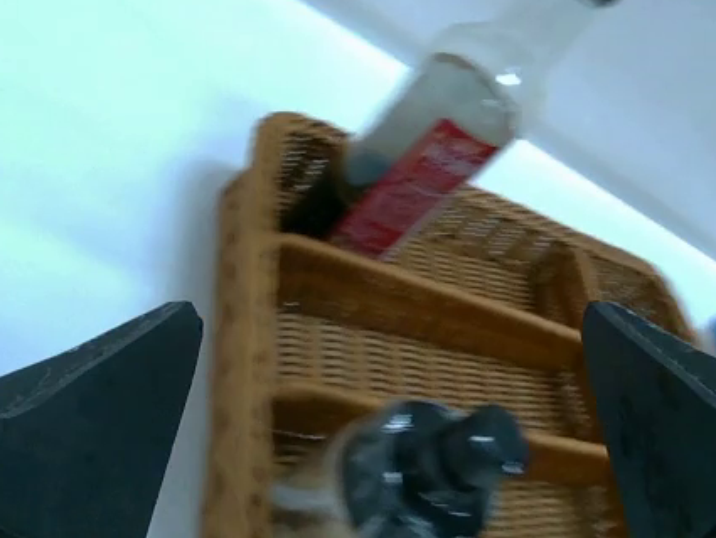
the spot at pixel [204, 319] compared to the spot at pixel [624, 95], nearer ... the spot at pixel [204, 319]
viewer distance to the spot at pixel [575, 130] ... 73.3 centimeters
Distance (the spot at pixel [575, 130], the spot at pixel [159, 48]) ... 47.0 centimeters
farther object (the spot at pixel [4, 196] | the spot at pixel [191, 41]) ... the spot at pixel [191, 41]
